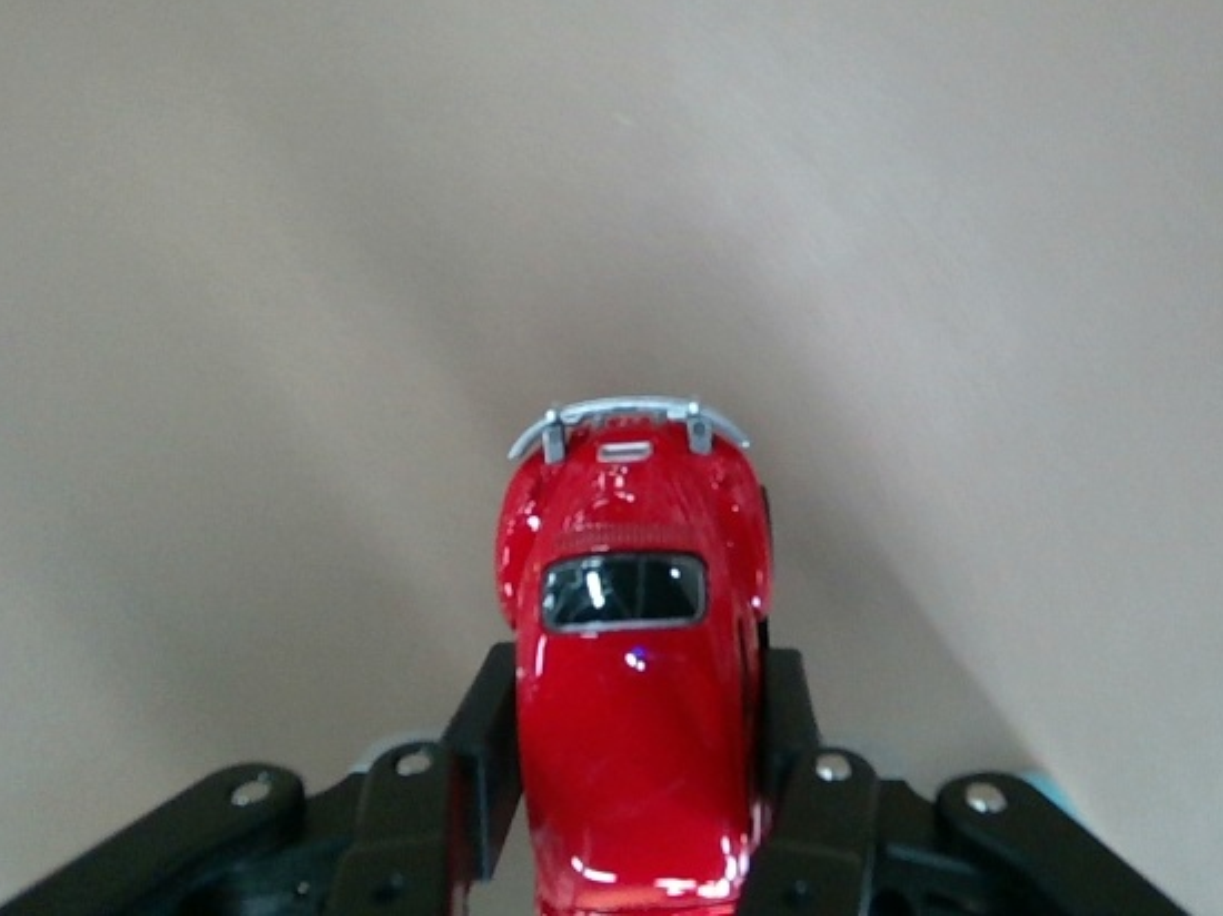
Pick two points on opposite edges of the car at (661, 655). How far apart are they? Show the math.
Real size ≈ 4.0 cm
Endpoints: (516, 655), (761, 655)
Apparent size = 761 - 516 = 245 px
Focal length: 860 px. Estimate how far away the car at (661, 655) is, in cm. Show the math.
Depth = focal length * real size / apparent size = 860 * 4.0 / 245 = 14.0 cm
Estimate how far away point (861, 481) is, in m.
0.30
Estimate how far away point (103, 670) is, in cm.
33.1
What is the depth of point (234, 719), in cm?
33.0
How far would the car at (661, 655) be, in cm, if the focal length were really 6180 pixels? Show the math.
Depth = focal length * real size / apparent size = 6180 * 4.0 / 245 = 100.9 cm
